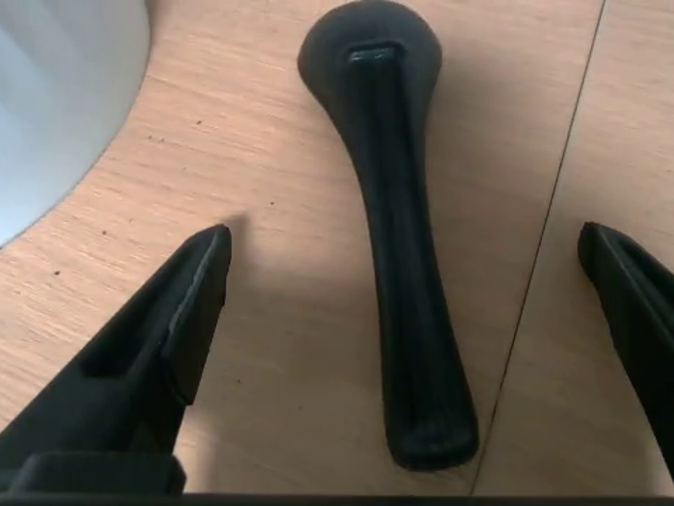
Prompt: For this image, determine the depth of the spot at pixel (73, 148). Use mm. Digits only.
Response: 143

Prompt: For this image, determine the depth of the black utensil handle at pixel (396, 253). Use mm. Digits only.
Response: 113

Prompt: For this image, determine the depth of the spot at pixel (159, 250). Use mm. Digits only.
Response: 131

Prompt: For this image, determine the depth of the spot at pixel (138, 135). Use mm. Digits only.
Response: 145

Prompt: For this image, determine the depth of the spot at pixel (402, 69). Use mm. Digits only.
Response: 125

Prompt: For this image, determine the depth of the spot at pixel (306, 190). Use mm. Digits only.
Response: 131

